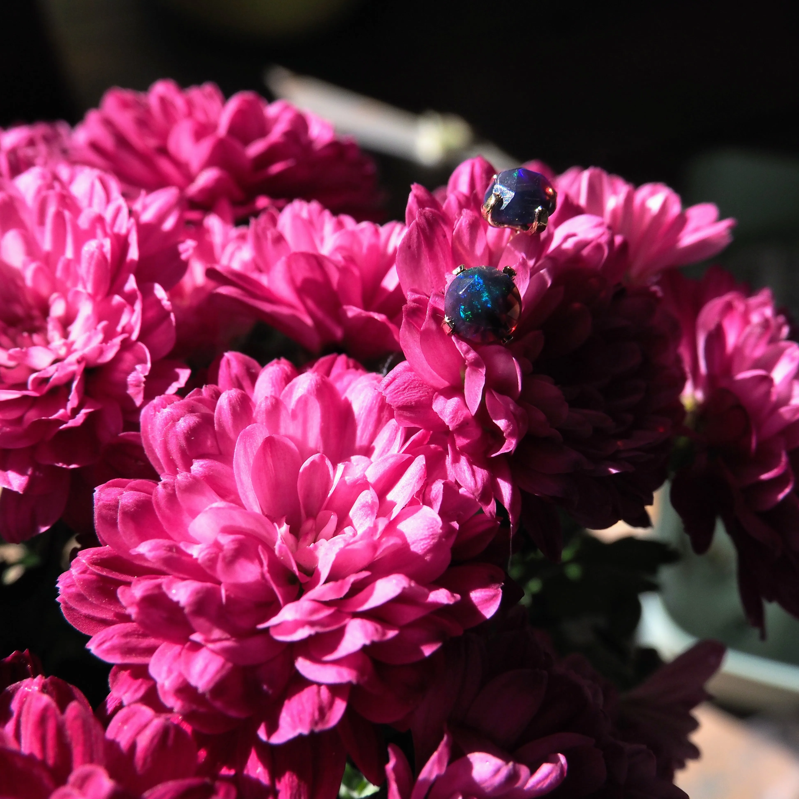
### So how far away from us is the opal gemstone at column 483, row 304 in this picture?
Around 4.5 in.

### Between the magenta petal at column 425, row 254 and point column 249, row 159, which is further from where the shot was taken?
Point column 249, row 159.

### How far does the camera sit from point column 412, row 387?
Around 4.7 in.

